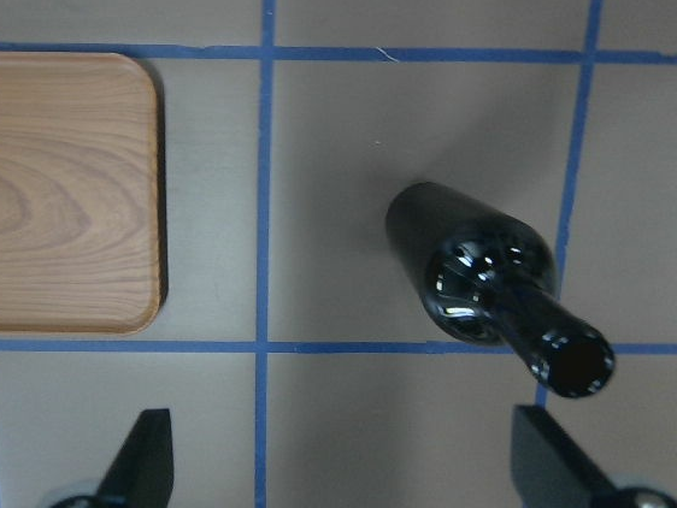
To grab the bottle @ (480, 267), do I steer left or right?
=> right
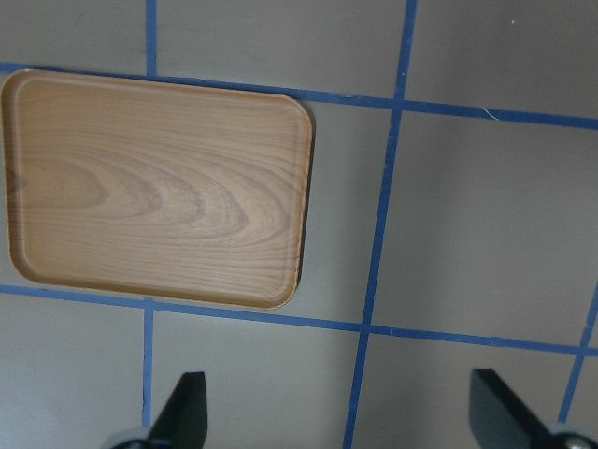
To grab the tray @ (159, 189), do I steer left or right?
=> left
